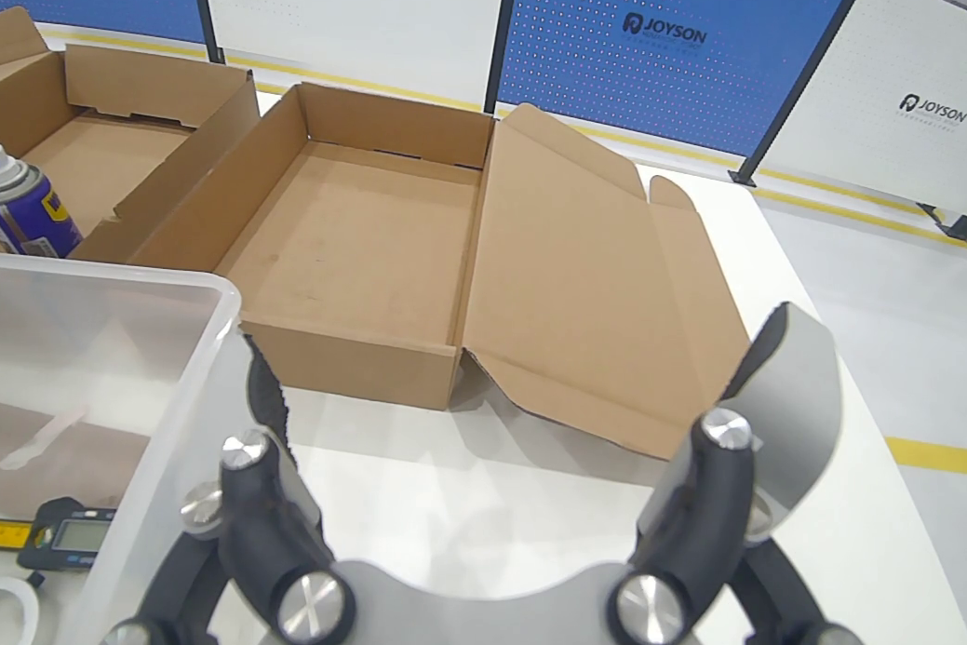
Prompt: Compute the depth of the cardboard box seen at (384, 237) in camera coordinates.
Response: Looks like 42 centimetres.

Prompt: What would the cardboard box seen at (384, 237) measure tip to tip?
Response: I'd put the cardboard box seen at (384, 237) at 48 centimetres.

